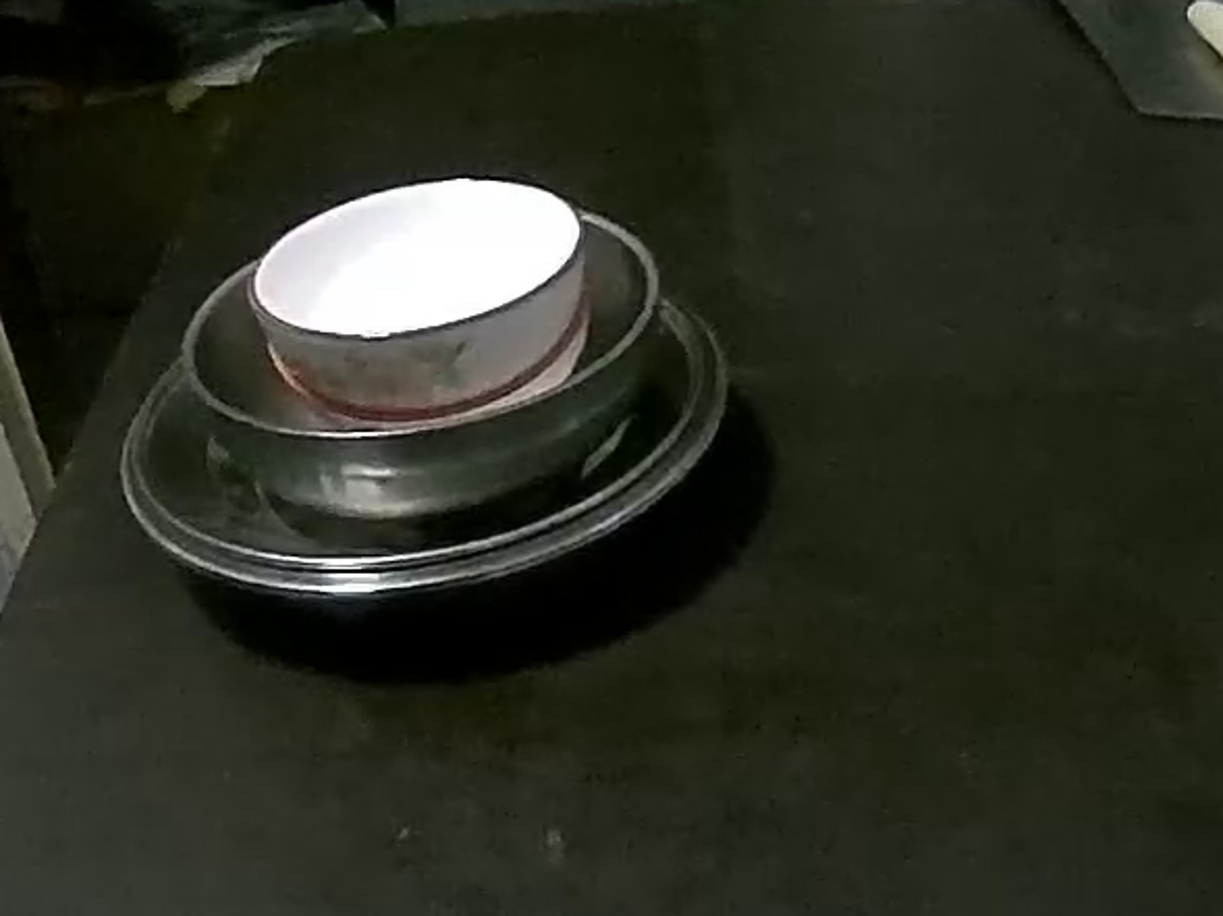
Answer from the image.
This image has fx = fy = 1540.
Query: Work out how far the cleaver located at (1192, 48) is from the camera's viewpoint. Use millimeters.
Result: 659 millimeters
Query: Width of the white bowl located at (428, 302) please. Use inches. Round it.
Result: 3 inches
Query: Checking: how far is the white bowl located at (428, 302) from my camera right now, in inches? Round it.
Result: 15 inches
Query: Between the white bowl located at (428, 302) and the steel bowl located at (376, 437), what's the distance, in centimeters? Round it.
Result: 4 centimeters
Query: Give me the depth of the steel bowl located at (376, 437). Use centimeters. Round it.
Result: 36 centimeters
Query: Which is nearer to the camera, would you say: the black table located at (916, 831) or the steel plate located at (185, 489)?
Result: the black table
